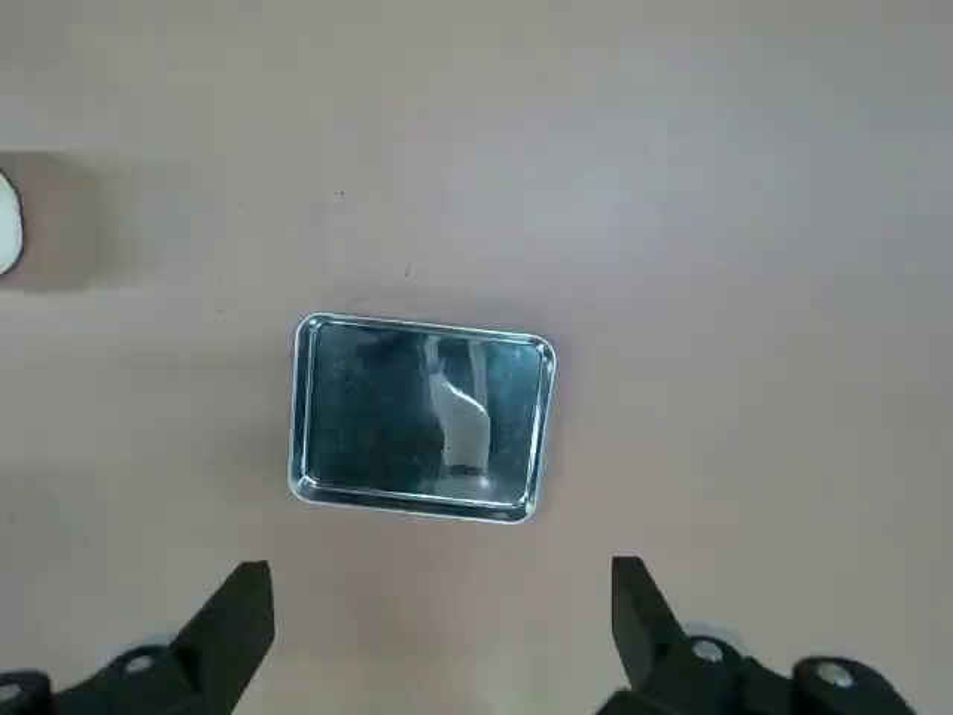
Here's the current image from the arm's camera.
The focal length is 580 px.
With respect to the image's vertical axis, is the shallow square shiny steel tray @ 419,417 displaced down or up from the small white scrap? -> down
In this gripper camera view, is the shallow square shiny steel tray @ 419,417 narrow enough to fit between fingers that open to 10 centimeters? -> no
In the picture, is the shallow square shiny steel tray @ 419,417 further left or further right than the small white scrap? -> right
